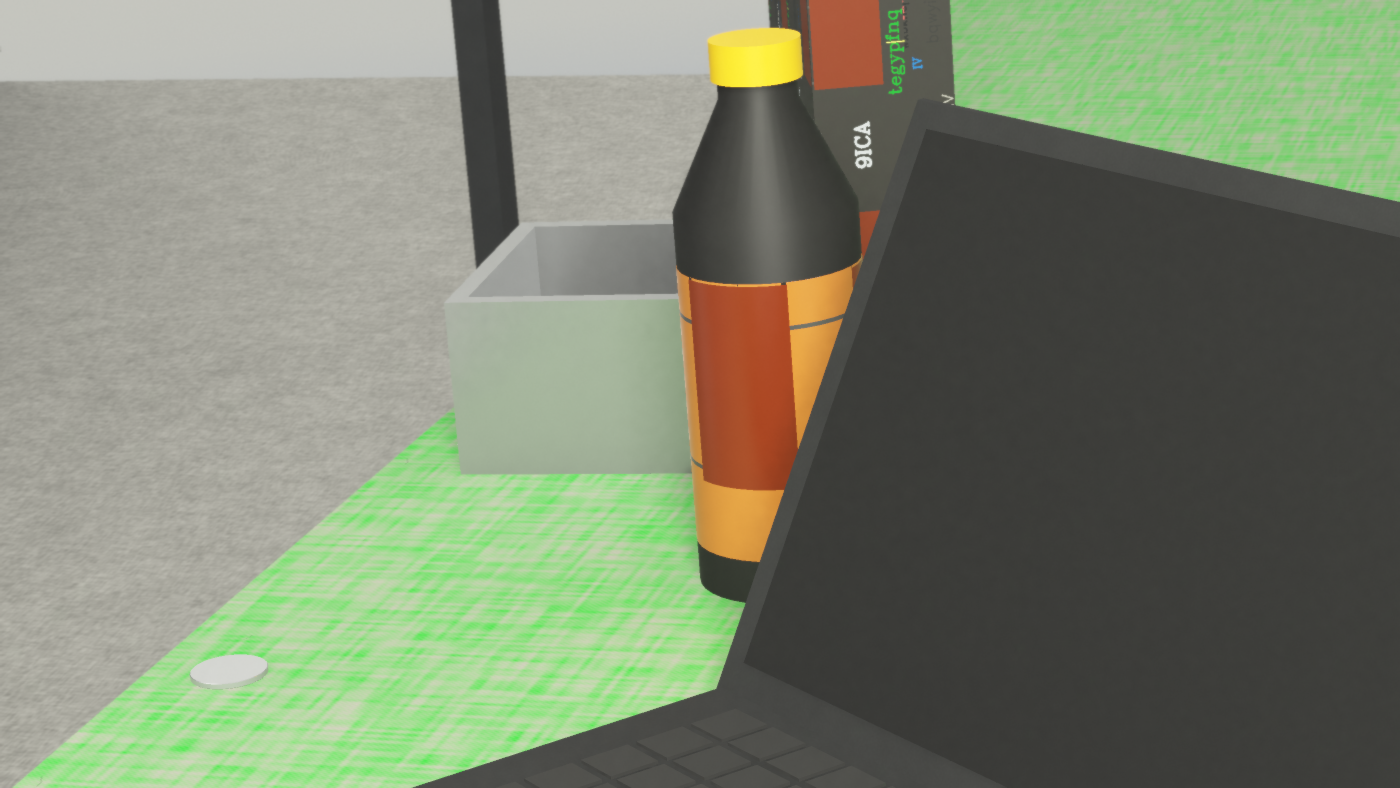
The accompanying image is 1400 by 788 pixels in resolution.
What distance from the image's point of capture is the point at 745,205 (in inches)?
41.82

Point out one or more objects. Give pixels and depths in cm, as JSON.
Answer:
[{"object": "bottle", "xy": [756, 293], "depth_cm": 106.7}]

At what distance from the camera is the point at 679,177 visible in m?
5.228

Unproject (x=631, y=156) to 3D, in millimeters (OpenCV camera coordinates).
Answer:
(-111, -384, 5392)

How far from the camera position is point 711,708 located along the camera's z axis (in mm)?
986

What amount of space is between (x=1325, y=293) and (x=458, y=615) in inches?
14.41

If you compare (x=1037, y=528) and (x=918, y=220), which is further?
(x=918, y=220)

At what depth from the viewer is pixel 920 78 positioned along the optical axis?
1.346 meters

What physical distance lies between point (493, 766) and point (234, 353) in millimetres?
3535

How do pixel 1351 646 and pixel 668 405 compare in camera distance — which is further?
pixel 668 405

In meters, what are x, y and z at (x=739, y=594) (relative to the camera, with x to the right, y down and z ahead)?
(0.013, 0.066, 1.102)

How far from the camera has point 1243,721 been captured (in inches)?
32.94

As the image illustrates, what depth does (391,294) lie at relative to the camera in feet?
15.340

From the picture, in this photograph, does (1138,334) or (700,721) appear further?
(700,721)

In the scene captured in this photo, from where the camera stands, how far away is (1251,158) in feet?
5.383

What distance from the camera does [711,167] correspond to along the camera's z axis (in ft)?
3.512

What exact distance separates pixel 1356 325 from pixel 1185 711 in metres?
0.107

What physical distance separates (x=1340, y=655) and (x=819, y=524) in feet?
0.682
